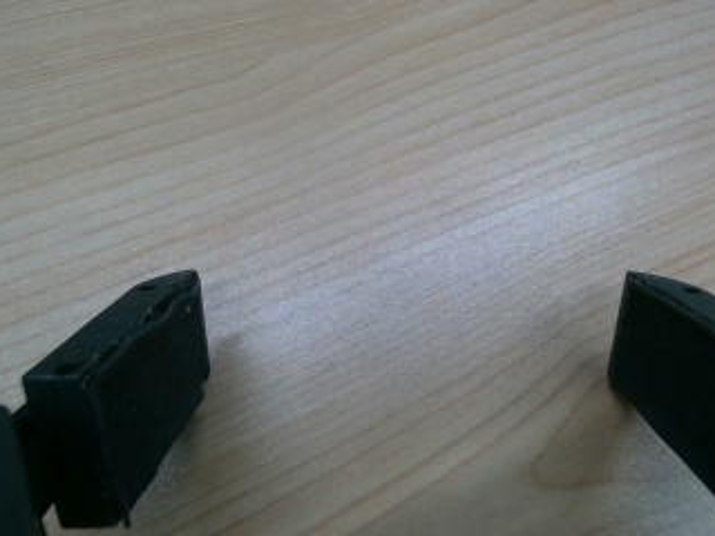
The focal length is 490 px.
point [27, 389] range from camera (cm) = 5.8
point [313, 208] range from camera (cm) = 12.0
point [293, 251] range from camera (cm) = 11.4
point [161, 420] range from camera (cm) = 7.4
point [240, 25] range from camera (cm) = 15.2
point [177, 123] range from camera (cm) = 13.3
